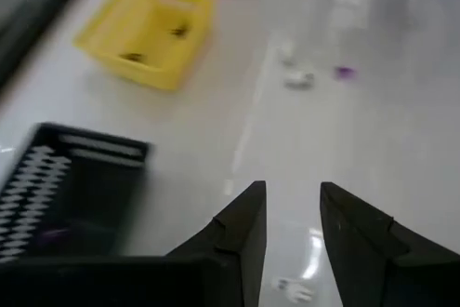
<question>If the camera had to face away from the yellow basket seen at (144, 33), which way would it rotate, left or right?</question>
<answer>Right.</answer>
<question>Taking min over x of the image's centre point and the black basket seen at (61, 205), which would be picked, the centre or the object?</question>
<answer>The object.</answer>
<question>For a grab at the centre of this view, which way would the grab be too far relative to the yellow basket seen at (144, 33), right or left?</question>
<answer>Right.</answer>
